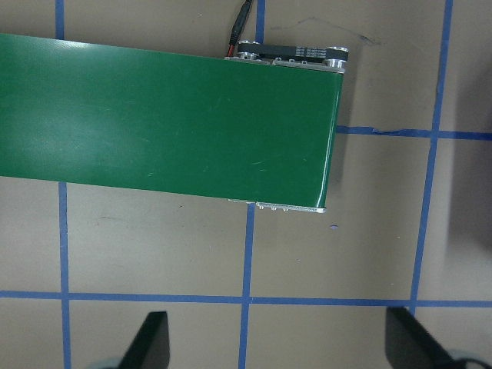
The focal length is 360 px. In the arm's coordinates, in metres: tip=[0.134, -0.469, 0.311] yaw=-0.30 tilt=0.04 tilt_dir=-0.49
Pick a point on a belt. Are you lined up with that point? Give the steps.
Belt: pixel (169, 115)
Spot straight below the gripper: (248, 204)
Offset right in the picture ≈ -0.088 m
Offset up in the picture ≈ 0.112 m
Picture right, in the arm's axes = (cos(yaw), sin(yaw)) = (cos(-0.30), sin(-0.30)) = (0.955, -0.296)
Picture up, in the arm's axes = (-sin(yaw), cos(yaw)) = (0.296, 0.955)
Move = offset right × picture right + offset up × picture up = -0.088 × (0.955, -0.296) + 0.112 × (0.296, 0.955) = (-0.051, 0.133) m
Target = tip + move = (0.134, -0.469) + (-0.051, 0.133) = (0.083, -0.336) m
Distance to move = √((-0.051)² + 0.133²) = 0.142 m
Lined up (within 0.02 m)? 0.142 ≥ 0.02, so no
